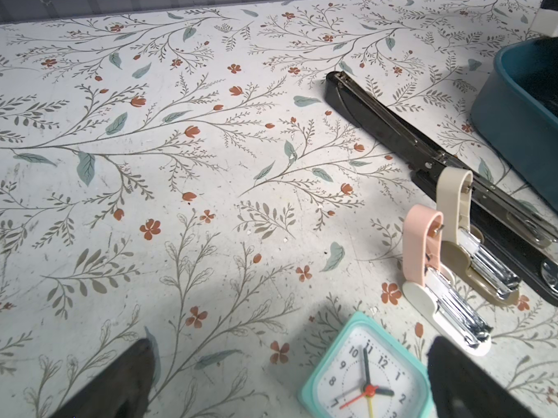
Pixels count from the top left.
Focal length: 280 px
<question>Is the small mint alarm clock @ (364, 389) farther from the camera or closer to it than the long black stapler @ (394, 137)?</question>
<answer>closer</answer>
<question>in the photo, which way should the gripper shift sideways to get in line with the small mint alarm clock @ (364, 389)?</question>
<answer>right</answer>
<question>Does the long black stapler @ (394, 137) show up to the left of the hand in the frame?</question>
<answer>no</answer>
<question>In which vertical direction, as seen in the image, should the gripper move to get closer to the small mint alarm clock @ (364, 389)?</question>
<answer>down</answer>
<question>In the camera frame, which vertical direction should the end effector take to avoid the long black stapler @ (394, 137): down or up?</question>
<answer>down</answer>
